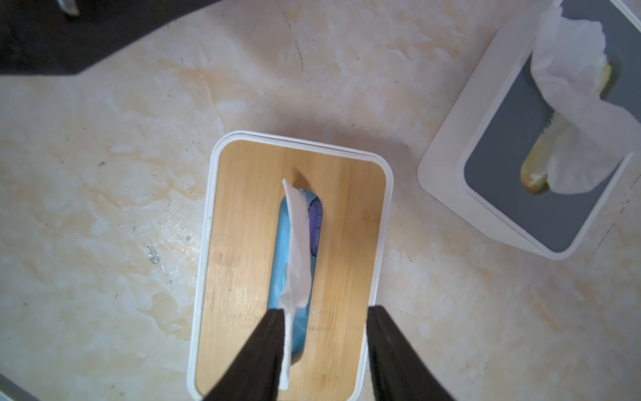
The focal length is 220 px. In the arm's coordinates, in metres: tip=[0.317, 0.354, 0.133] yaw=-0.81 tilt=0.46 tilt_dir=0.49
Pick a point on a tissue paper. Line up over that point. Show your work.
Tissue paper: pixel (294, 297)
Where the gripper would land: (312, 275)
Gap right in the picture ≈ -0.012 m
Gap up in the picture ≈ -0.009 m
Picture right, in the arm's axes = (cos(yaw), sin(yaw)) = (cos(-0.81), sin(-0.81)) = (0.689, -0.724)
Picture up, in the arm's axes = (-sin(yaw), cos(yaw)) = (0.724, 0.689)
Move = gap right * picture right + gap up * picture up = -0.012 * (0.689, -0.724) + (-0.009) * (0.724, 0.689) = (-0.015, 0.002) m
Goal = tip + move = (0.317, 0.354) + (-0.015, 0.002) = (0.302, 0.356) m
Distance to move = sqrt((-0.015)^2 + 0.002^2) = 0.015 m
Lined up already (within 0.02 m)? 0.015 < 0.02, so yes
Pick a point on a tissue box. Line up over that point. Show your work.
Tissue box: pixel (497, 119)
Where the gripper would land: (312, 275)
Gap right in the picture ≈ 0.135 m
Gap up in the picture ≈ 0.103 m
Picture right, in the arm's axes = (cos(yaw), sin(yaw)) = (cos(-0.81), sin(-0.81)) = (0.689, -0.724)
Picture up, in the arm's axes = (-sin(yaw), cos(yaw)) = (0.724, 0.689)
Move = gap right * picture right + gap up * picture up = 0.135 * (0.689, -0.724) + 0.103 * (0.724, 0.689) = (0.168, -0.027) m
Goal = tip + move = (0.317, 0.354) + (0.168, -0.027) = (0.485, 0.327) m
Distance to move = sqrt(0.168^2 + (-0.027)^2) = 0.170 m
Lined up already (within 0.02 m)? 0.170 >= 0.02, so no
